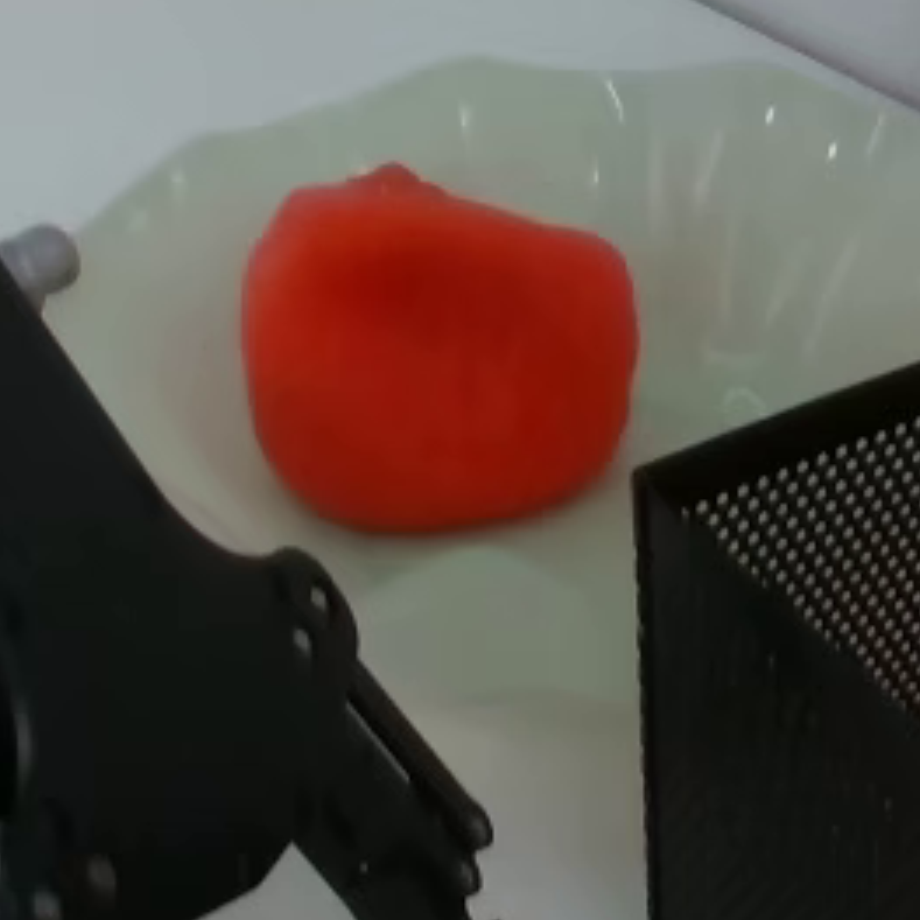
the red-orange orange measured width = 0.082 metres
the pale green fruit plate vs the red-orange orange closest = the red-orange orange
